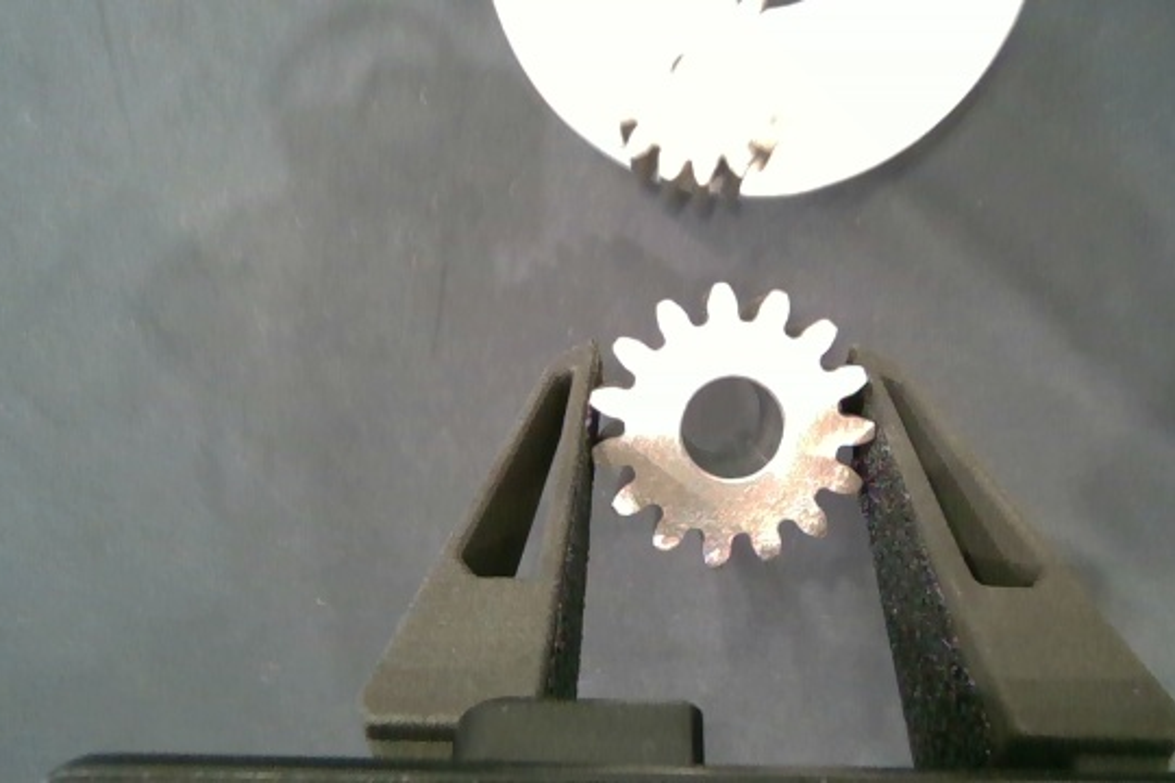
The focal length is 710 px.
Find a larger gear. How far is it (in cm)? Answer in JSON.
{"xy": [732, 346], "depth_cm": 10.1}
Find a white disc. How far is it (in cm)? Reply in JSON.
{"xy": [886, 57], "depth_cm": 17.9}
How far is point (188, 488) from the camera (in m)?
0.191
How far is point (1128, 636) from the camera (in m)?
0.193
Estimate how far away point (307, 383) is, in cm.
19.0
